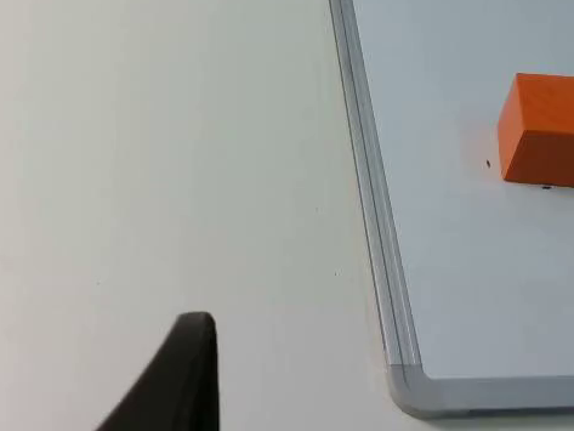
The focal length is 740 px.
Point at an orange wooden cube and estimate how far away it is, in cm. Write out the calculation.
Location: (551, 129)
Opposite edges: (549, 185), (556, 75)
Span in the image = √((556 − 549)² + (185 − 75)²) = 110 px
Physical span ≈ 6.9 cm
Depth = focal length × physical span ÷ span in the image = 740 × 6.9 ÷ 110 = 46.4 cm
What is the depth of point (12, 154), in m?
0.50
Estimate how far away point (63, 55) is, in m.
0.56
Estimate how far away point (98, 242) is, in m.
0.45
